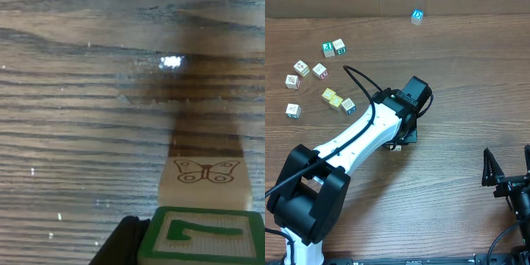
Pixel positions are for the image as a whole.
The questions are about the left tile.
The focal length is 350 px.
Between pixel [155, 91] and the butterfly drawing at [205, 176], the distance is 38 millimeters.
Relative to the camera, the butterfly drawing at [205, 176] sits at a depth of 115 millimeters.
Pixel [167, 30] lies at a distance from pixel [183, 91] of about 23 millimeters.
Looking through the camera, pixel [167, 30] is about 124 millimeters away.
The depth of pixel [255, 165] is 133 millimeters.
Pixel [39, 84] and pixel [255, 165] are 90 millimeters apart.
